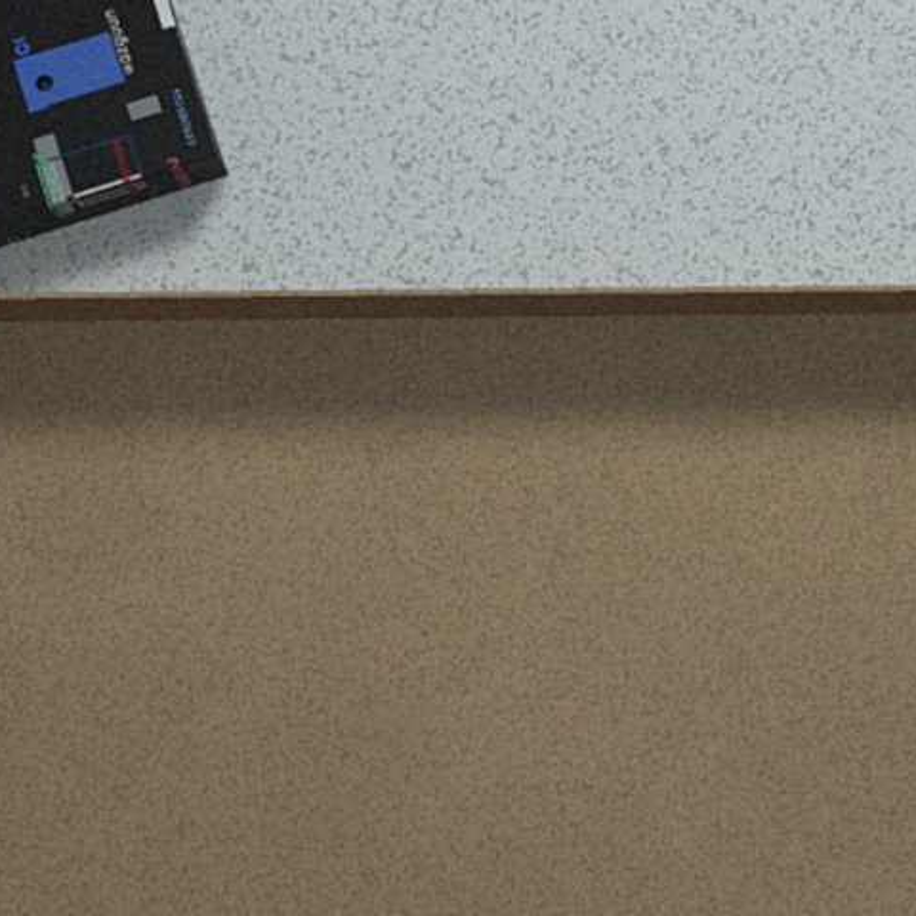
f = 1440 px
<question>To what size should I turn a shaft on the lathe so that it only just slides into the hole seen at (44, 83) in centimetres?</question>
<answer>0.5</answer>
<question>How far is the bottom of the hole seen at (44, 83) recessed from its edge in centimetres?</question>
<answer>0.5</answer>
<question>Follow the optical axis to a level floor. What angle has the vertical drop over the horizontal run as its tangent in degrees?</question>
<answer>82</answer>
